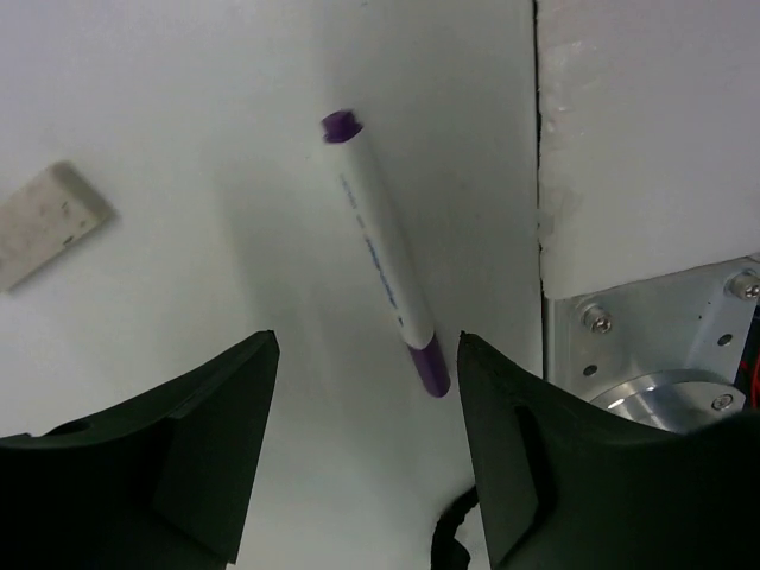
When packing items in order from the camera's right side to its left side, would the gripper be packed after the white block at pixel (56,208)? no
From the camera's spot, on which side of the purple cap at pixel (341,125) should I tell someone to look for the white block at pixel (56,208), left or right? left
